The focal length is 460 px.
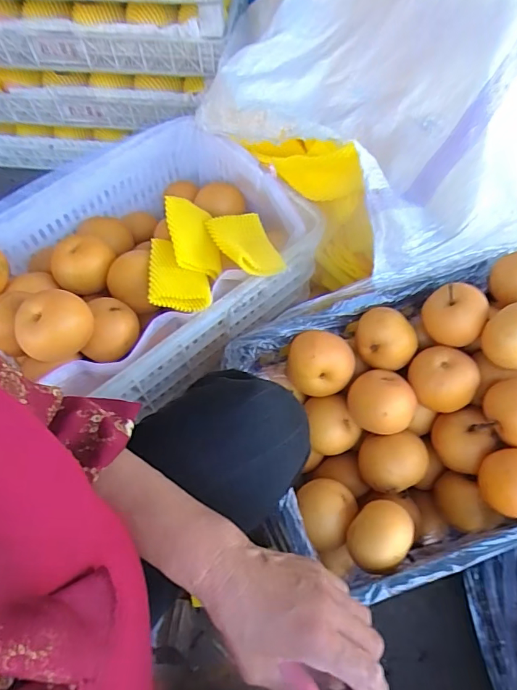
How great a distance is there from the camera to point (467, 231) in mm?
642

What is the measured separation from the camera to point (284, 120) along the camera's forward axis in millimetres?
644

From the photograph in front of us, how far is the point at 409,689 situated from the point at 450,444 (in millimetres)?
385

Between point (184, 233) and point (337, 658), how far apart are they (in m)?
0.543

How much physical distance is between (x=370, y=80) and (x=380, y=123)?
6.9cm

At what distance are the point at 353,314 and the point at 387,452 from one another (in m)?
0.189

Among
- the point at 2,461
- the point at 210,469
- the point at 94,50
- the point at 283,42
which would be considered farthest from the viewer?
the point at 94,50

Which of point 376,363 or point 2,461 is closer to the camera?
point 2,461

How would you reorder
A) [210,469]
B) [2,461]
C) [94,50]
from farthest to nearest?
[94,50]
[210,469]
[2,461]

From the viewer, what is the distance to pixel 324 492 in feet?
1.910

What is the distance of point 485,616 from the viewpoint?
60.9cm

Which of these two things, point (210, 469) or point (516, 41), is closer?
point (210, 469)

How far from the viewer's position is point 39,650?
0.627 ft

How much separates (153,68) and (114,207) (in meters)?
0.260

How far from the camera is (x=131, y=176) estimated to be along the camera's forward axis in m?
0.758

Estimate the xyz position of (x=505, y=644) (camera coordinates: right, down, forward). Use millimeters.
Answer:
(318, 386, 587)

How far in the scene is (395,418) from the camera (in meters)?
0.577

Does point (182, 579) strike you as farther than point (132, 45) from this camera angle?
No

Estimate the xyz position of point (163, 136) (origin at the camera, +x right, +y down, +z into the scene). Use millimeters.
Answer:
(-158, -345, 754)

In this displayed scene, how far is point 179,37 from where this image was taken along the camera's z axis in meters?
0.752

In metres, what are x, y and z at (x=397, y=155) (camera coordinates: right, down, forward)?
(0.212, -0.290, 0.696)

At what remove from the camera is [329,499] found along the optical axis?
57.8 centimetres

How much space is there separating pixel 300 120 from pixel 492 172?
27.2 cm
